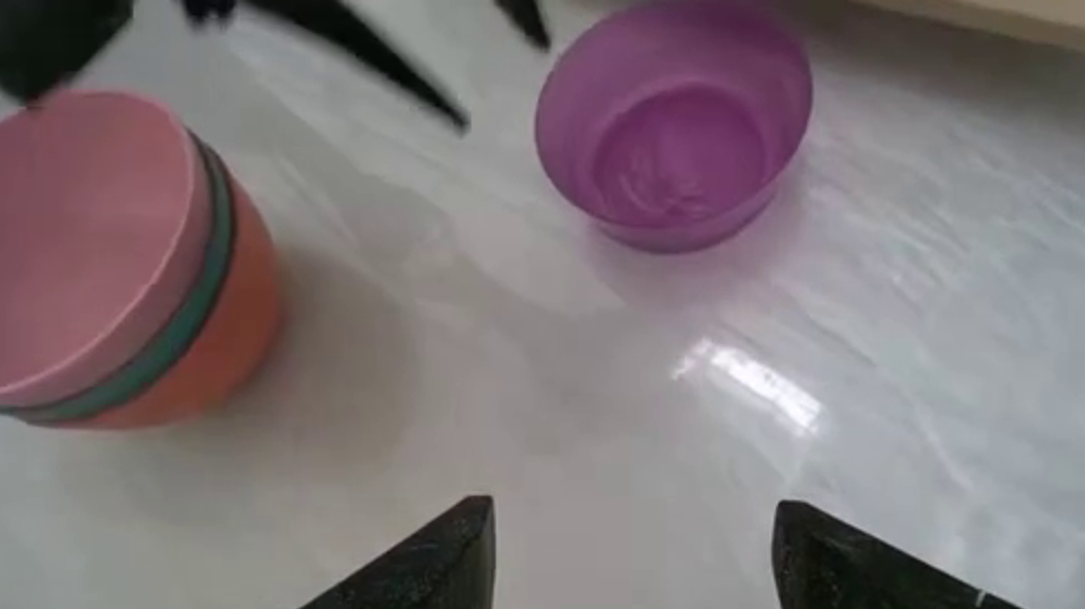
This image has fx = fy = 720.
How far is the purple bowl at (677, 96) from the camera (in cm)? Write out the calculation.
Real size: about 11.2 cm
Edge pixels: (561, 58), (779, 173)
Size in pixels = sqrt((779 - 561)^2 + (173 - 58)^2) = 246 px
Distance = focal length * real size / size in pixels = 720 * 11.2 / 246 = 32.8 cm
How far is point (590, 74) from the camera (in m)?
0.335
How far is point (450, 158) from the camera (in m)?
0.383
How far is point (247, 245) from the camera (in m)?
0.318
